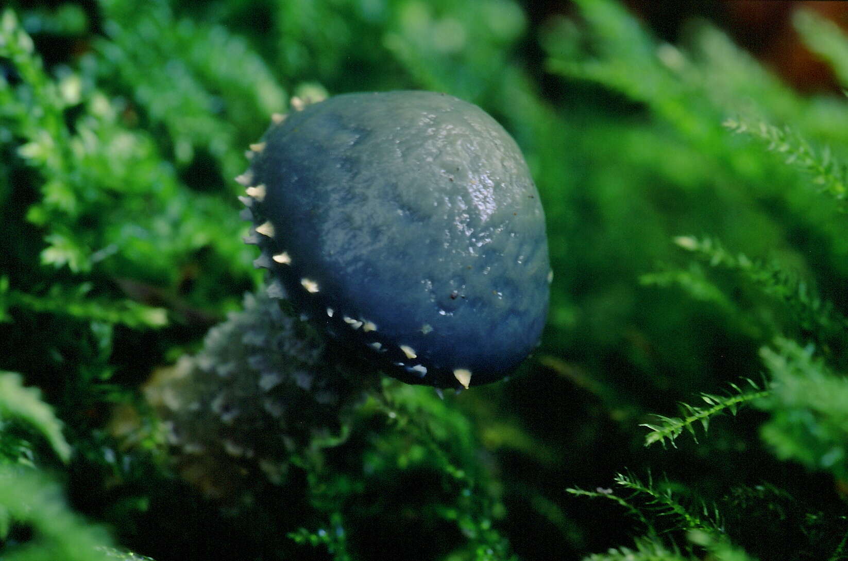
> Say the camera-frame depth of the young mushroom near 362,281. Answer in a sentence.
The young mushroom near 362,281 lies at roughly 0.058 m from the camera.
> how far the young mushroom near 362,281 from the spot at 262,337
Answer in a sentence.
Going straight from the young mushroom near 362,281 to the spot at 262,337 covers 0.019 m.
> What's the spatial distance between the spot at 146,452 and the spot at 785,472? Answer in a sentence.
Taking depth into account, the spot at 146,452 and the spot at 785,472 are 0.065 m apart.
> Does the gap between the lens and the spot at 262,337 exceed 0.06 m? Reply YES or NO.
YES
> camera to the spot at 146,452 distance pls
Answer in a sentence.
From the viewpoint of this photo, the spot at 146,452 is 0.080 m away.
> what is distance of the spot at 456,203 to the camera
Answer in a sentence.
The range from the camera to the spot at 456,203 is 0.060 m.
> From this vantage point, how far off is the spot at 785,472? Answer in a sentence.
The range from the camera to the spot at 785,472 is 0.075 m.
